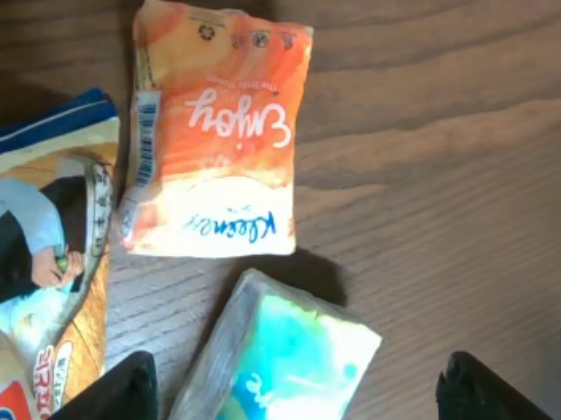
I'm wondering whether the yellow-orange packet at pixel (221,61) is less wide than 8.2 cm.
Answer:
yes
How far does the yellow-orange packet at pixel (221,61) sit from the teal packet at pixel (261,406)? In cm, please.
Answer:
10.6 cm
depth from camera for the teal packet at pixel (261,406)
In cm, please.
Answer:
16.3 cm
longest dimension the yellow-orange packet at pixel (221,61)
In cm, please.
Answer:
6.9 cm
